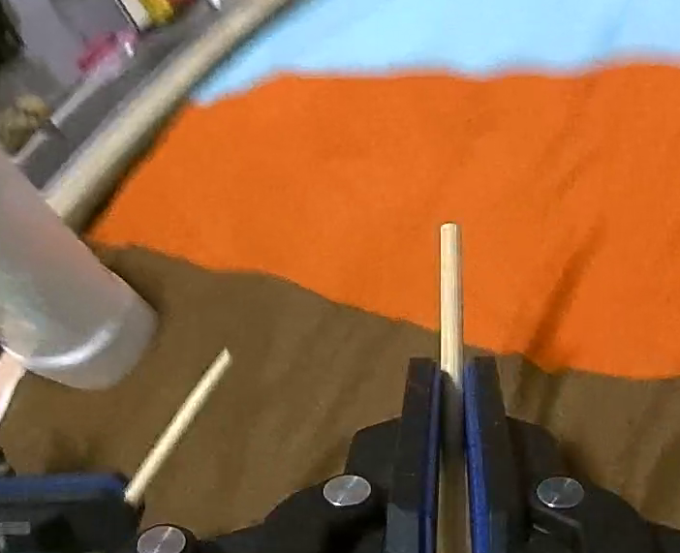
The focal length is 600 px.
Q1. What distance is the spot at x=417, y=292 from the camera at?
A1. About 8.6 inches.

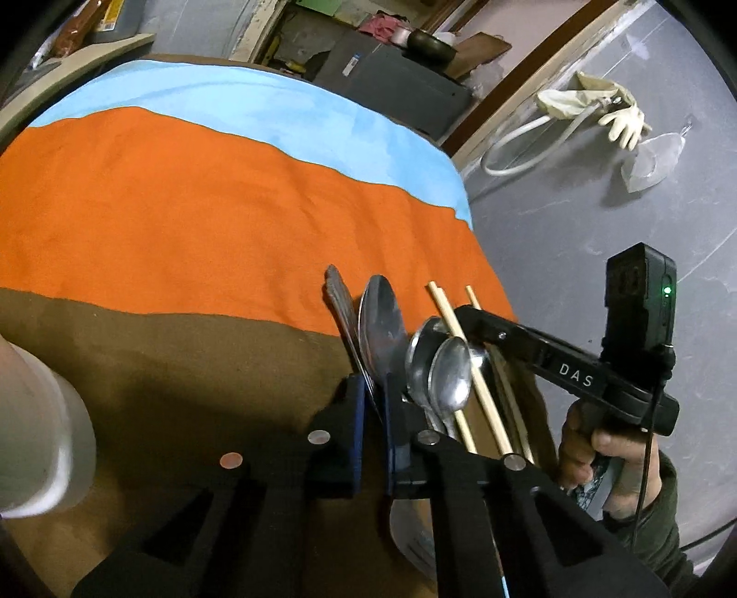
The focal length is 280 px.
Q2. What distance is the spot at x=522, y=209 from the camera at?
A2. About 29.4 inches.

